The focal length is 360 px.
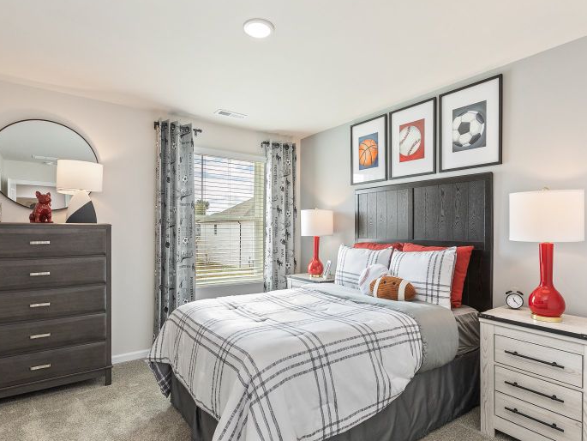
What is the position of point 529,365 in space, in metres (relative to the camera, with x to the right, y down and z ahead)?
(1.37, 0.85, 2.05)

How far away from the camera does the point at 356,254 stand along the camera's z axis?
328cm

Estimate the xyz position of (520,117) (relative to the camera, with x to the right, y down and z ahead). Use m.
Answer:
(1.63, -0.73, 2.61)

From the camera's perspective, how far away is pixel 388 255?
3075 millimetres

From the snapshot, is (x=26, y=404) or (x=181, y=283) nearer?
(x=26, y=404)

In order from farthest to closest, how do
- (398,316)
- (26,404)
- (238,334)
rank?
1. (26,404)
2. (398,316)
3. (238,334)

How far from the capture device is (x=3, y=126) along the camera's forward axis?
2.97m

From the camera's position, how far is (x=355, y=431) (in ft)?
5.95

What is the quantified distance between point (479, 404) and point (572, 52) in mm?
2479

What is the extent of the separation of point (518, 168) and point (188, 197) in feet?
9.84

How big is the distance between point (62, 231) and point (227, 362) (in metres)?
1.95

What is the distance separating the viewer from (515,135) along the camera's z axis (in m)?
2.63

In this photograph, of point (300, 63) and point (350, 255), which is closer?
point (300, 63)

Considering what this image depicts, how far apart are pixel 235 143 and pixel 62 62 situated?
76.4 inches

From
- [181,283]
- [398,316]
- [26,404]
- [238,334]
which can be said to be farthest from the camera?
[181,283]

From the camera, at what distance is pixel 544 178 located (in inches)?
97.2

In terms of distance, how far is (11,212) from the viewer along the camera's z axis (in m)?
3.00

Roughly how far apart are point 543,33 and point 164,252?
3.52m

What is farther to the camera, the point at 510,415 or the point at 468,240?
the point at 468,240

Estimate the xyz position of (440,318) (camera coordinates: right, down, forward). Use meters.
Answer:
(0.94, 0.63, 2.27)

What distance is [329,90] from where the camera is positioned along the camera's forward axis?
3.20m

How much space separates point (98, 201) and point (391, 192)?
2.83 meters

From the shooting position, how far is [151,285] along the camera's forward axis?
366 centimetres
